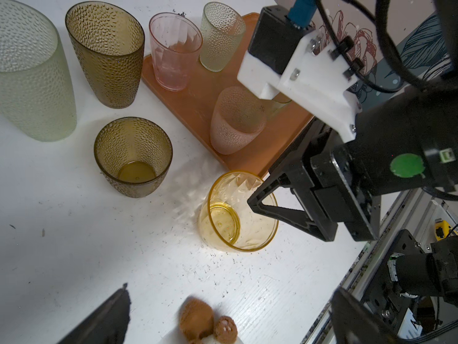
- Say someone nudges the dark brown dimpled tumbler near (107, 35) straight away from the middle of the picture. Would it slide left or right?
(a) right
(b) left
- (b)
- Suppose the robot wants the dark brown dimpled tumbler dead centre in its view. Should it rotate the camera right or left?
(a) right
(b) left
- (b)
